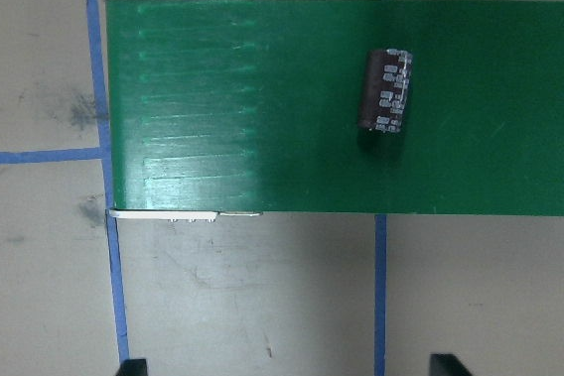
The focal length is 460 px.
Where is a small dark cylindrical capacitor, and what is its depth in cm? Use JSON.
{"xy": [388, 68], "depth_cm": 30.8}
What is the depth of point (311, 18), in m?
0.323
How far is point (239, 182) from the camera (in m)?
0.340
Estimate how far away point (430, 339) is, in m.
0.427
